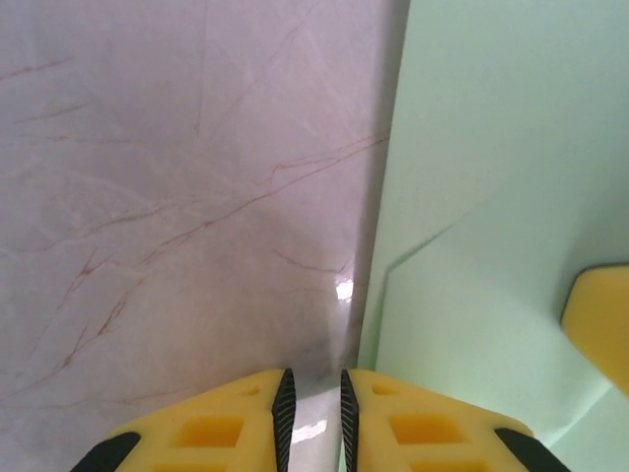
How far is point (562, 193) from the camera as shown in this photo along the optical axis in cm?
10.6

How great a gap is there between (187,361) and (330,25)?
0.234ft

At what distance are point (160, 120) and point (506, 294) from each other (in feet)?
0.320

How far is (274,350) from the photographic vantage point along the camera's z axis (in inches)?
3.49

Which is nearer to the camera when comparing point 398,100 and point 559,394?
point 398,100

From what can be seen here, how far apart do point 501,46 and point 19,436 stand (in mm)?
125

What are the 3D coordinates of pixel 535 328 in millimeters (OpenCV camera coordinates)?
(66, 28, 119)

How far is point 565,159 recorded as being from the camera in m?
0.103

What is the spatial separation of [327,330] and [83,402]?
52 millimetres

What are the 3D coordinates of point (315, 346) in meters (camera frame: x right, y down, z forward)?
(0.000, 0.026, 0.092)

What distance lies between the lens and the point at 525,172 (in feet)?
0.325

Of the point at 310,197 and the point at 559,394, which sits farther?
the point at 559,394

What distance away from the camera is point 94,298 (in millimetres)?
72

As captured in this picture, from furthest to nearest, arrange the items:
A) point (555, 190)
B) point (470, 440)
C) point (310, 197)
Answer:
point (555, 190) > point (310, 197) > point (470, 440)

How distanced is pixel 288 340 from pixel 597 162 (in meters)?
0.095

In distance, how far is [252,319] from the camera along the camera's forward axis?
0.277 ft

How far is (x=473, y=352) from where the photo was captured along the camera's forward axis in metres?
0.112

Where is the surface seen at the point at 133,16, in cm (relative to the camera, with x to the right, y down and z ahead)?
(-2.8, -3.4, 6.2)

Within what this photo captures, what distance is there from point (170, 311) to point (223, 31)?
0.170 feet

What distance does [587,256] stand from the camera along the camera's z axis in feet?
0.388

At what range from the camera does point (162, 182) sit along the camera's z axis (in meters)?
0.070

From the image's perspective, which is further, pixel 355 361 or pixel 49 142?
pixel 355 361

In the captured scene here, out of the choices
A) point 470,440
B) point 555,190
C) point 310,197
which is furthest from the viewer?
point 555,190
